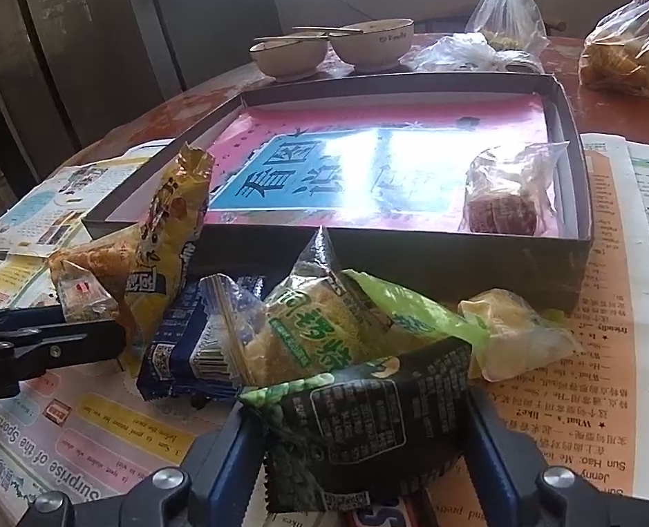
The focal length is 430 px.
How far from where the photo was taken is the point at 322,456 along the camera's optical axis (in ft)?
0.330

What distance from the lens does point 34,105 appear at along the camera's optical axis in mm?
1149

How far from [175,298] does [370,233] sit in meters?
0.098

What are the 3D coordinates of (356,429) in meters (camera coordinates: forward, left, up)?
(0.100, -0.008, -0.041)

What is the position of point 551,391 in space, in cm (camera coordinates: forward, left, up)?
(13.7, -8.4, -4.8)

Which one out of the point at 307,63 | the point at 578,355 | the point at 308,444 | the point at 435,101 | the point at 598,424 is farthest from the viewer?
the point at 307,63

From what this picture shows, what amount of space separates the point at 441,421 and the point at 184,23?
45.03 inches

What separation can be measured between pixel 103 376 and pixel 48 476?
0.064 metres

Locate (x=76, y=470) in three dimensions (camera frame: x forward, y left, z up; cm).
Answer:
(15.6, 11.8, -9.3)

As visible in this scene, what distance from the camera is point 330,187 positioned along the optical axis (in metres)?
0.266

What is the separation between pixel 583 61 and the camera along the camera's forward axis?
363 mm

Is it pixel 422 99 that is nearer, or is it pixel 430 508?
pixel 430 508

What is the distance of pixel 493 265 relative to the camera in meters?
0.160

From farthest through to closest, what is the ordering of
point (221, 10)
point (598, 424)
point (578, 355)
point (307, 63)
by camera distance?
point (221, 10) → point (307, 63) → point (578, 355) → point (598, 424)

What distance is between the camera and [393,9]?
3.930 ft

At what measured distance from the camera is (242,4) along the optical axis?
1126 millimetres

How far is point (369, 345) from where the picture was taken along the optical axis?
0.132 metres

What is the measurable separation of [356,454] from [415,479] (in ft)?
0.070

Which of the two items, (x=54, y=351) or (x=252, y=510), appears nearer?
(x=252, y=510)

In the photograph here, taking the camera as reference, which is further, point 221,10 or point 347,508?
point 221,10

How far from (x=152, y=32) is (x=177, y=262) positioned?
3.094ft

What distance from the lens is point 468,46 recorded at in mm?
365

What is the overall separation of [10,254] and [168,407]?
0.330 meters
